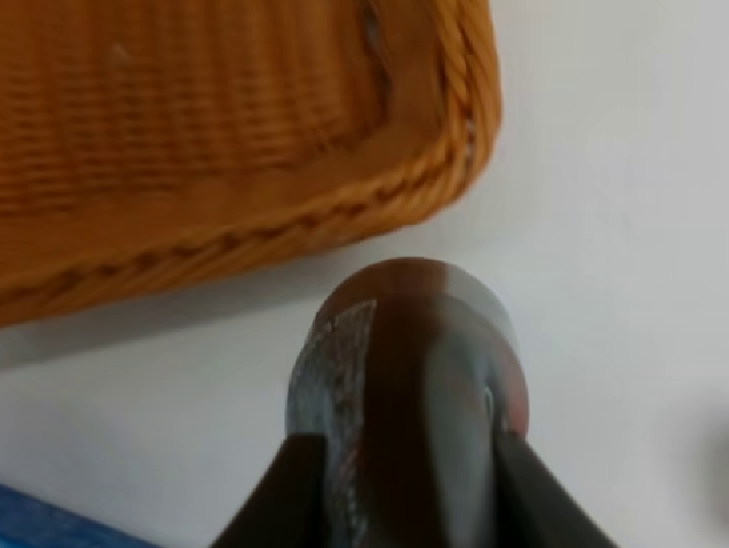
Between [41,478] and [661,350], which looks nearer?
[661,350]

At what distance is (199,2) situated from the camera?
301 mm

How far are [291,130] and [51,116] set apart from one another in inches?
3.72

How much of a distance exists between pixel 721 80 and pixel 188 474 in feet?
0.815

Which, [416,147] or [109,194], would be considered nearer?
[416,147]

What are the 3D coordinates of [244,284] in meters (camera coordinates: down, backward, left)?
(0.004, -0.318, 0.047)

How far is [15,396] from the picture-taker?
1.116ft

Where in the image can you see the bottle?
(415, 370)

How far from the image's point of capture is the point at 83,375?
33.4cm

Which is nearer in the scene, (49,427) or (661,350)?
(661,350)

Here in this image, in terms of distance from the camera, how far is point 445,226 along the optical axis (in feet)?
0.986

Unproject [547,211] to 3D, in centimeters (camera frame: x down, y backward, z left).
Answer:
(-2.3, -29.3, -6.7)

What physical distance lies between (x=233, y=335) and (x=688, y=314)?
0.560 ft

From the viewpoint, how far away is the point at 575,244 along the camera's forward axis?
291 mm

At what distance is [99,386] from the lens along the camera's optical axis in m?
0.332

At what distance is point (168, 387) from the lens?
326mm

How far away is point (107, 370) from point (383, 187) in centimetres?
17.2

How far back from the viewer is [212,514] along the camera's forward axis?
0.325 meters
